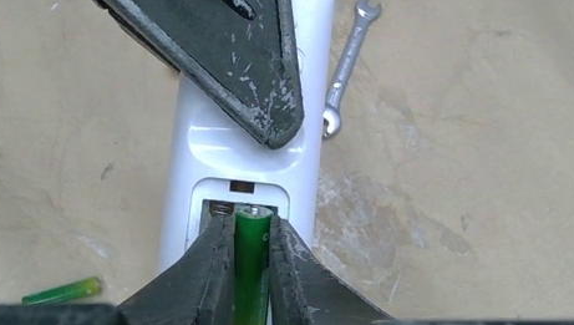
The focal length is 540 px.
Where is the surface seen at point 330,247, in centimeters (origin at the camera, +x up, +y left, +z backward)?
(-5.3, -2.7, -34.6)

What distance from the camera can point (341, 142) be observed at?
1.246 ft

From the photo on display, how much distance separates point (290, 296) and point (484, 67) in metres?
0.38

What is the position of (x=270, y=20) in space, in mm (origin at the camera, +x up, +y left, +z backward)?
(39, 5, -146)

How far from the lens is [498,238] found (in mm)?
364

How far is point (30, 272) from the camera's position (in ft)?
1.03

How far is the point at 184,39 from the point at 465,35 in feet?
1.14

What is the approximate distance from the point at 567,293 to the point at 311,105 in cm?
27.7

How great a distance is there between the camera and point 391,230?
35.6 cm

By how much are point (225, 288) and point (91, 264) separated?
0.805 ft

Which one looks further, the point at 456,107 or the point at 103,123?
the point at 456,107

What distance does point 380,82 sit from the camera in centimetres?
40.6

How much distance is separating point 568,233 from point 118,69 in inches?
13.01

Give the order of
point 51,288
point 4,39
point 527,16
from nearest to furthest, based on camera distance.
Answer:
point 51,288 → point 4,39 → point 527,16

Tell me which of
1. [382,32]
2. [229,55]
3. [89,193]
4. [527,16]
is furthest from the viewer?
[527,16]

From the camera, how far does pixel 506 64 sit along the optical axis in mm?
429

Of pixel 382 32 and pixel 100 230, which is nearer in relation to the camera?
pixel 100 230

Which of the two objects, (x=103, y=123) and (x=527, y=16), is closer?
(x=103, y=123)

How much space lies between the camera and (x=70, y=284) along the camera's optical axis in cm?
31.5

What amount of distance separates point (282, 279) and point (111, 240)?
10.11 inches

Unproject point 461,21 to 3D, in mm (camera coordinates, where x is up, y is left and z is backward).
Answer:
(115, -142, -443)

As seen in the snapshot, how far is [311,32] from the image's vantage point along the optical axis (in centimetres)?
15.9

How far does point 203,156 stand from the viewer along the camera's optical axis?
0.15 metres
